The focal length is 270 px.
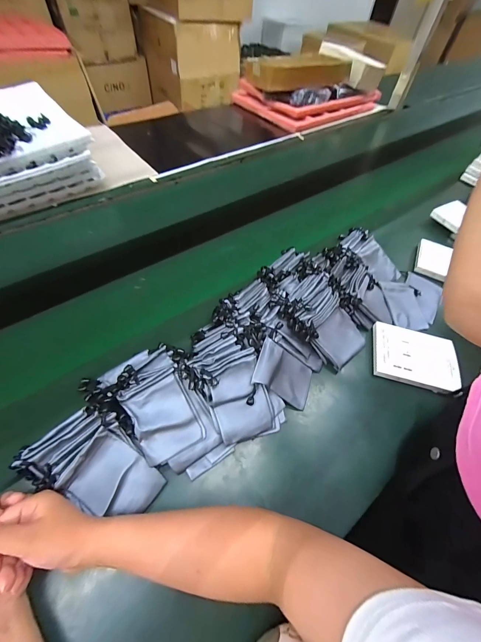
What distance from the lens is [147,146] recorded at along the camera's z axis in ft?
4.696

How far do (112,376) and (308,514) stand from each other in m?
0.336

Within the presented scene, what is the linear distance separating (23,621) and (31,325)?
40.2cm

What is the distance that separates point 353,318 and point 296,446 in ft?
0.848

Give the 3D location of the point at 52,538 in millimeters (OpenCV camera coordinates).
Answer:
(-181, 209, 261)

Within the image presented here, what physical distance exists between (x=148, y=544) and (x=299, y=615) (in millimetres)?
159

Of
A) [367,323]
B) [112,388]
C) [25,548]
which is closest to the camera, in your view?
[25,548]

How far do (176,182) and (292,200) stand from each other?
335 mm

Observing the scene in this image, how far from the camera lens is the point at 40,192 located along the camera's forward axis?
0.625 meters

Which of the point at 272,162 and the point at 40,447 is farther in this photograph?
the point at 272,162

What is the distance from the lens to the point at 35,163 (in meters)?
0.591

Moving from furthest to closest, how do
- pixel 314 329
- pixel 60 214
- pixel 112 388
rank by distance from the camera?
1. pixel 60 214
2. pixel 314 329
3. pixel 112 388

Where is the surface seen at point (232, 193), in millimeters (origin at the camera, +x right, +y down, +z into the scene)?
(-26, -406, 862)

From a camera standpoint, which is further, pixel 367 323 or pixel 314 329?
pixel 367 323

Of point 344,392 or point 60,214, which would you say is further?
point 60,214

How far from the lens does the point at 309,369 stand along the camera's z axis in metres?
0.461

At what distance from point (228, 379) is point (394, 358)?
11.62 inches

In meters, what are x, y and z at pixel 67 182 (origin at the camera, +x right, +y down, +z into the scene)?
(-0.420, -0.336, 0.657)

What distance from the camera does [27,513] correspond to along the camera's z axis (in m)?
0.278

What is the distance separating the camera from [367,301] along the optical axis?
53.3cm

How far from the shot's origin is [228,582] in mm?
271

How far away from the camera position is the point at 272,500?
1.201 feet

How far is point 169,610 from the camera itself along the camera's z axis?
0.303 metres
